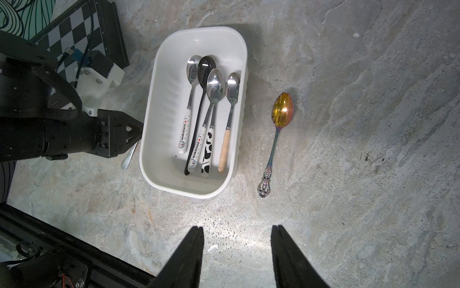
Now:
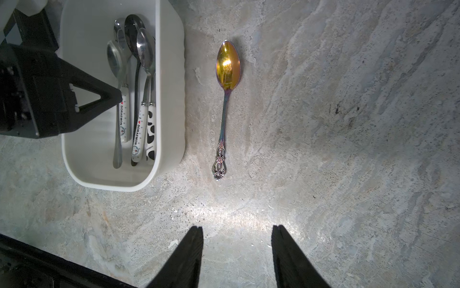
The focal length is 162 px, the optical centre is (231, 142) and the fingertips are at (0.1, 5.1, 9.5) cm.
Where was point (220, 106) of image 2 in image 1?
[270, 138]
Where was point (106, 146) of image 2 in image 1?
[164, 154]
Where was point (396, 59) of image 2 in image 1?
[413, 128]
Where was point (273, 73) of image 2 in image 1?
[317, 121]
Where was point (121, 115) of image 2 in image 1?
[183, 131]
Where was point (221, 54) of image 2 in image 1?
[281, 103]
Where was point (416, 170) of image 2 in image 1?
[425, 213]
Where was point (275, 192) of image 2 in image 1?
[310, 215]
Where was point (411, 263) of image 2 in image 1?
[418, 287]
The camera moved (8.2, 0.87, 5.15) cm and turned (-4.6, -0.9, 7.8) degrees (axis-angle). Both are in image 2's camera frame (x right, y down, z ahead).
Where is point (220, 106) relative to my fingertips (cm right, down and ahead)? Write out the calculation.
Same point in image 1: (270, 138)
Lens distortion: small
Without the rotation = (270, 138) rotated by (4.6, 0.9, -7.8) degrees = (271, 119)
Parallax in x = 271 - 220 = 51 px
Pixels from centre = 271 - 231 = 40 px
Depth = (focal length * move right - pixels from centre * move ahead) / parallax = (162 * 8.2 - 40 * 5.15) / 51 = (1328.4 - 206) / 51 = 1122.4 / 51 = 22.0 cm
Right of the camera ~ -1.6 cm
Down from the camera ~ -4.6 cm
From the fingertips = (right, down, depth) - fingertips = (-1.6, -4.6, 22.0) - (0.1, 5.1, 9.5) = (-1.7, -9.7, 12.5) cm
Between the fingers? no
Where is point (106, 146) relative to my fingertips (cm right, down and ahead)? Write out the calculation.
Same point in image 1: (164, 154)
Lens distortion: small
Without the rotation = (164, 154) rotated by (4.6, 0.9, -7.8) degrees = (169, 150)
Parallax in x = 169 - 106 = 63 px
Pixels from centre = 169 - 231 = -62 px
Depth = (focal length * move right - pixels from centre * move ahead) / parallax = (162 * 8.2 - (-62) * 5.15) / 63 = (1328.4 - (-319.3)) / 63 = 1647.7 / 63 = 26.2 cm
Right of the camera ~ -20.4 cm
Down from the camera ~ 0.6 cm
From the fingertips = (right, down, depth) - fingertips = (-20.4, 0.6, 26.2) - (0.1, 5.1, 9.5) = (-20.5, -4.5, 16.7) cm
Between the fingers? no
